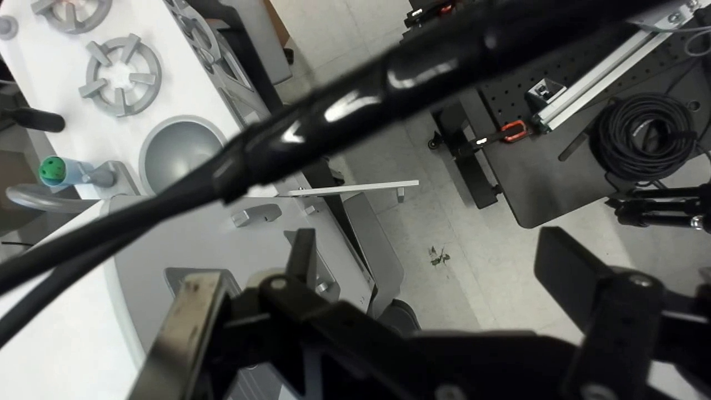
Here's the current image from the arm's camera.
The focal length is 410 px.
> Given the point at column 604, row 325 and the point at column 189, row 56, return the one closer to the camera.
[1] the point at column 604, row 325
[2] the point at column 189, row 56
1
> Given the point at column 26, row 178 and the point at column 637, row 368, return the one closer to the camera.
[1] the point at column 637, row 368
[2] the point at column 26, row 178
1
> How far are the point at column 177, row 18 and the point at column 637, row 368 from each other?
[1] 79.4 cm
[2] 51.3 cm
1
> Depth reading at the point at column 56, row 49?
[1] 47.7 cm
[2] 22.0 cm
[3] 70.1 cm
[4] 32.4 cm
3
